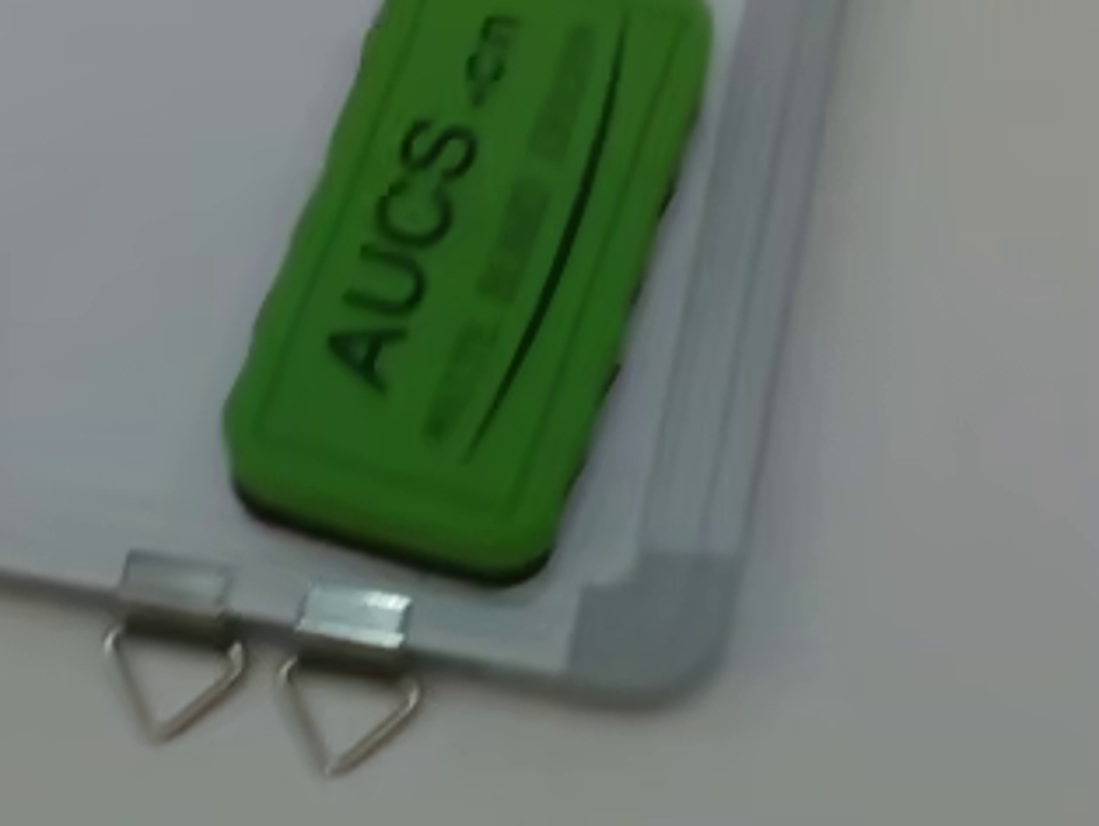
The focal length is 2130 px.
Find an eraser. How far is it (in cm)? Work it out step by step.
Pixel: (477, 257)
Opposite edges: (311, 194), (636, 303)
Span in the image = sqrt((636 - 311)^2 + (303 - 194)^2) = 343 px
Real span: about 5.9 cm
Depth = focal length * real span / span in the image = 2130 * 5.9 / 343 = 36.6 cm
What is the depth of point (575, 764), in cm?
36.1
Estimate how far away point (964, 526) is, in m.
0.374
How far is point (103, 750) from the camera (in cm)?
36.3
